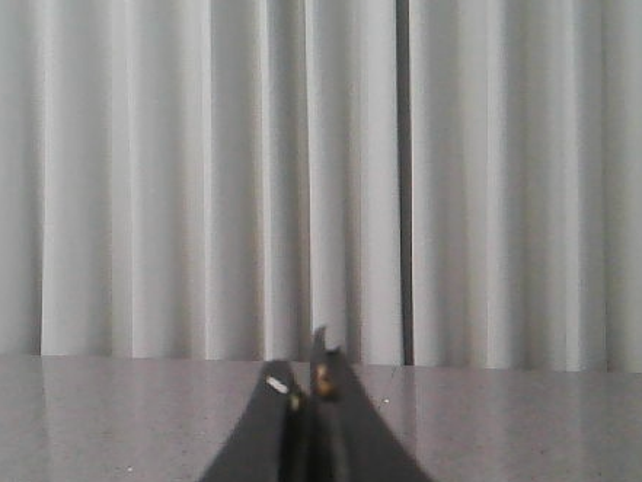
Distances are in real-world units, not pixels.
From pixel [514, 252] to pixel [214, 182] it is 0.50 meters.
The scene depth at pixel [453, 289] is 1.18 meters.
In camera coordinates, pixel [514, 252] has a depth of 1.14 meters.
